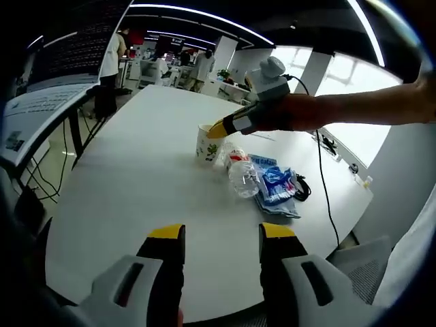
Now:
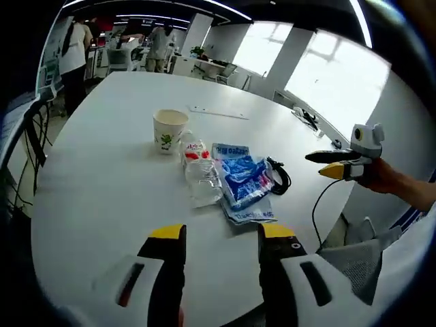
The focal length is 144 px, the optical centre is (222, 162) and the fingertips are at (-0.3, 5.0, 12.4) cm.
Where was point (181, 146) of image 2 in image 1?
[224, 153]
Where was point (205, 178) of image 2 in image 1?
[246, 175]
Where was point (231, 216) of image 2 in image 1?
[265, 208]
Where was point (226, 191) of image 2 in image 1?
[261, 188]
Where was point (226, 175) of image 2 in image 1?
[263, 175]
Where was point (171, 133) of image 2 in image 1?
[216, 143]
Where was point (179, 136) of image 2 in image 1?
[221, 147]
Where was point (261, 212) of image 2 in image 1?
[287, 209]
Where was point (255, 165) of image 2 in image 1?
[283, 173]
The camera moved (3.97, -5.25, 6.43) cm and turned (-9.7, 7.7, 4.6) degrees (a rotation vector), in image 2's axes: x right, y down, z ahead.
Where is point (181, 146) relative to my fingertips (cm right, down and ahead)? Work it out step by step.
Match in image 1: (224, 153)
Lens distortion: too large to triangulate
Estimated depth ≈ 28.5 cm
Right of the camera ≈ -8.4 cm
Down from the camera ≈ -3.3 cm
From the fingertips = (right, down, depth) - fingertips = (-8.4, -3.3, 28.5) - (-0.3, 5.0, 12.4) = (-8.1, -8.3, 16.1) cm
Between the fingers? no
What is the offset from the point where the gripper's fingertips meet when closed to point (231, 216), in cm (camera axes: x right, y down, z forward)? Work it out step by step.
Match in image 1: (265, 208)
Lens distortion: small
With the camera's turn undone = (265, 208) rotated by (9.7, -7.7, -4.6) degrees = (246, 179)
Parallax in y = 179 - 216 = -37 px
Pixels from centre = 179 - 162 = 17 px
Depth = (focal length · move down - pixels from centre · move ahead) / parallax = (144 · (-5.25) - 17 · 6.43) / (-37) = (-756 - 109.31) / (-37) = -865.31 / (-37) = 23.4 cm
Right of the camera ≈ 1.6 cm
Down from the camera ≈ 9.4 cm
From the fingertips = (right, down, depth) - fingertips = (1.6, 9.4, 23.4) - (-0.3, 5.0, 12.4) = (1.9, 4.4, 11.0) cm
Between the fingers? no
